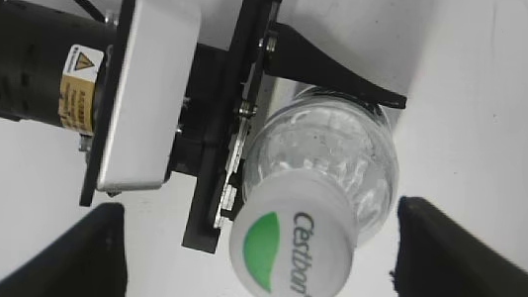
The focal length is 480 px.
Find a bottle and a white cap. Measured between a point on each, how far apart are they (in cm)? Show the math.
Bottle: pixel (330, 204), depth: about 12.4 cm
White cap: pixel (296, 232), depth: about 12.4 cm
Offset in the image plane: about 1.1 cm
Depth offset = 12.4 - 12.4 = 0.0 cm
Total distance = sqrt(offset in the image plane^2 + depth offset^2) = sqrt(1.1^2 + 0.0^2) = 1.1 cm
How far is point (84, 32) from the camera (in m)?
0.235
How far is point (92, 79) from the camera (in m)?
0.227
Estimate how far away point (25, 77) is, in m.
0.229
